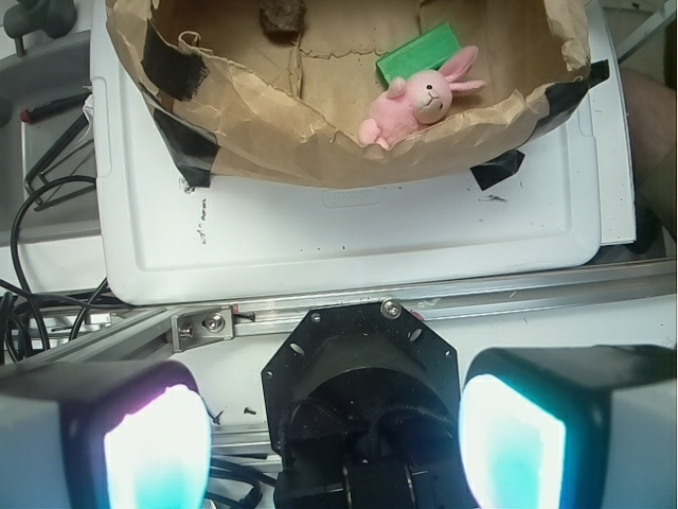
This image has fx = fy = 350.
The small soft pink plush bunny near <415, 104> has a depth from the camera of 9.6 inches.
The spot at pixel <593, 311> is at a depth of 11.2 inches.
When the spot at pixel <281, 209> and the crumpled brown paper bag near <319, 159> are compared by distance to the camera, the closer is the crumpled brown paper bag near <319, 159>.
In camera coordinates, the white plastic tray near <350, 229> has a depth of 11.5 inches.
